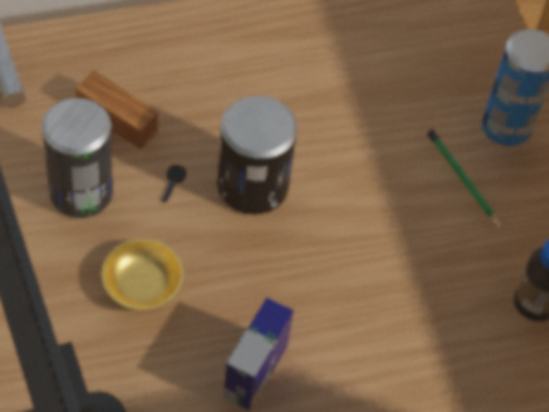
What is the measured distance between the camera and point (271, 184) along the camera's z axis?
1416mm

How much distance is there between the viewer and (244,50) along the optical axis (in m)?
1.578

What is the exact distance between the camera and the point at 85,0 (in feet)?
5.768

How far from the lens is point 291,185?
1.485m
